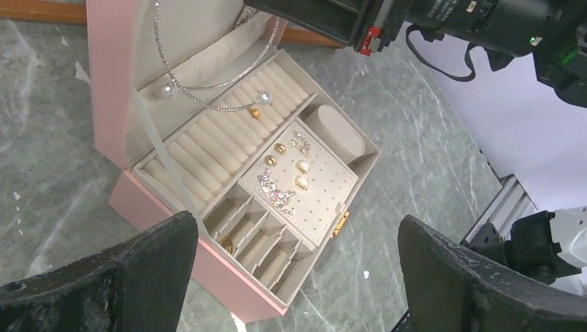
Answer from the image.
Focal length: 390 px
(1) If I'm looking through this camera, how far away is point [259, 148]? A rough figure will do.
Solution: approx. 38 cm
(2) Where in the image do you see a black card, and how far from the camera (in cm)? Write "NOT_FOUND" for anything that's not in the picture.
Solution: NOT_FOUND
(3) From the camera's viewpoint, is point [412, 97] closer in than the tray at pixel [202, 149]? Write "NOT_FOUND" for anything that's not in the picture.
Solution: nope
